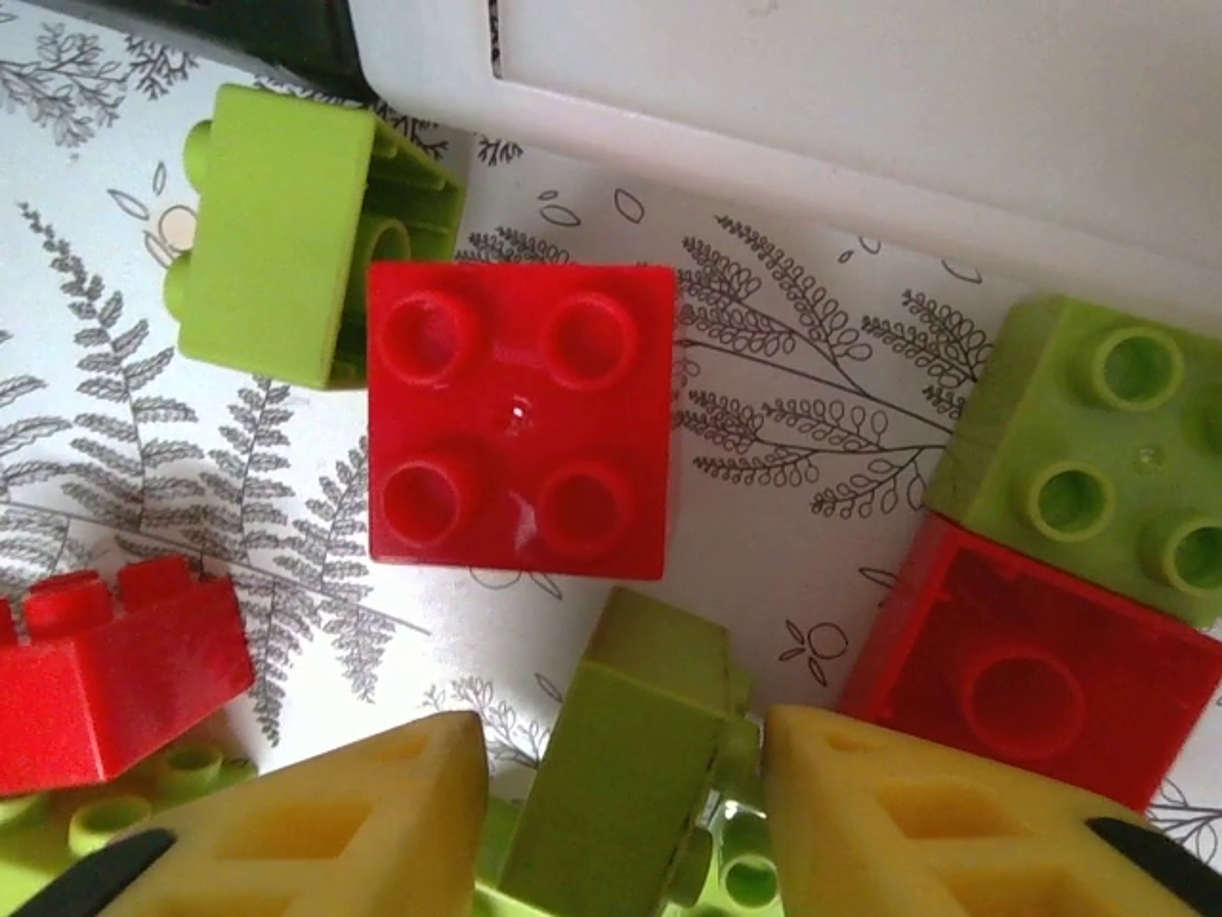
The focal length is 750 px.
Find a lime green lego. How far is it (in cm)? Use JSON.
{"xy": [312, 190], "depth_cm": 8.2}
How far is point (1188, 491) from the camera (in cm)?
8.5
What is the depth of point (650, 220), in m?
0.11
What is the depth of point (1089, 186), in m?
0.10
